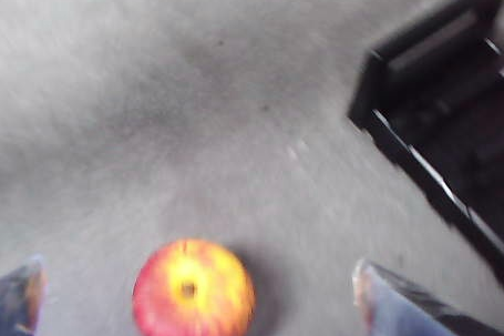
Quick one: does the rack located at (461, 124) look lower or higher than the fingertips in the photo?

Higher

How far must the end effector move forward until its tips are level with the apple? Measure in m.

0.113 m

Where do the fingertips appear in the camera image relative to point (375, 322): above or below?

Above

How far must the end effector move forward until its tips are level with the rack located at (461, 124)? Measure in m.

0.215 m

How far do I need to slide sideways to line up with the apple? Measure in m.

Left 0.004 m

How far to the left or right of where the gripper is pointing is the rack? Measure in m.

Right 0.176 m

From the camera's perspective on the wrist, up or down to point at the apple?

Down

